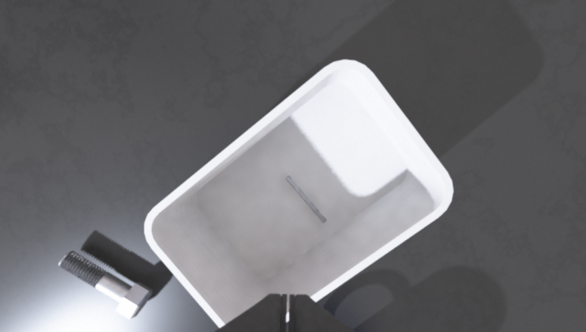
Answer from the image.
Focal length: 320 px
How far does the camera sit from the surface at (58,312)? Measure in meters.
Answer:
0.298
Check whether the distance from the camera to the bolt located at (108,284) is below 0.1 m. Yes or no?
Answer:
No
I'd like the distance from the camera to the surface at (505,323). Measure in meters.
Answer:
0.269
